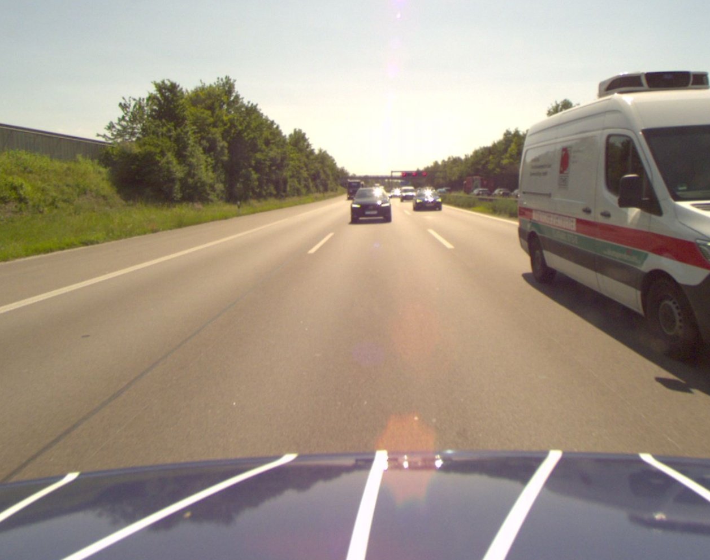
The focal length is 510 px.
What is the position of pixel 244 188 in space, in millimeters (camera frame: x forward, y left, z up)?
(53116, 11172, 9634)

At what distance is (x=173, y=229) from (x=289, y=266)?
1589 centimetres

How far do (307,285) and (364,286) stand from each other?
1067 millimetres

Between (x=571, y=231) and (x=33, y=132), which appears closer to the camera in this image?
(x=571, y=231)

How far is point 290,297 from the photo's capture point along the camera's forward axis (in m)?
8.36

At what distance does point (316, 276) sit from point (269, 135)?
192ft

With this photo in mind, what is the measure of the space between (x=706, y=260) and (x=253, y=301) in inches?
243

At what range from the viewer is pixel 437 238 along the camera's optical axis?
53.5ft

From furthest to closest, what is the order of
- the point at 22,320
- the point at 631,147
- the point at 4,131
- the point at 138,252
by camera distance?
the point at 4,131 → the point at 138,252 → the point at 22,320 → the point at 631,147

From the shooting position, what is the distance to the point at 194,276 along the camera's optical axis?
35.4 ft

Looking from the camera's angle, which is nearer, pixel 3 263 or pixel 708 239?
pixel 708 239

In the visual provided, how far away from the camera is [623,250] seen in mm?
6035

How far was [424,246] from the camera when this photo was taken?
14.1m

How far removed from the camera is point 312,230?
70.0ft

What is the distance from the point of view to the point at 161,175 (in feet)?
111

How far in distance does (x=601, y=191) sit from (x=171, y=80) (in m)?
40.8

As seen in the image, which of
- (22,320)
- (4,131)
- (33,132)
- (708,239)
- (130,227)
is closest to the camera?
(708,239)

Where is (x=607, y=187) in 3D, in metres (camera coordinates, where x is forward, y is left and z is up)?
(7.90, -4.08, 1.49)

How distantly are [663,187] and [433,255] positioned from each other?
560cm

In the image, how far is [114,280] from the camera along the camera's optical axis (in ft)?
35.5

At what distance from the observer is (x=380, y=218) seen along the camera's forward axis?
27255 mm

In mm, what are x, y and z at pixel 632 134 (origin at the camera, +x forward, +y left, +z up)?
(7597, -4402, 2268)
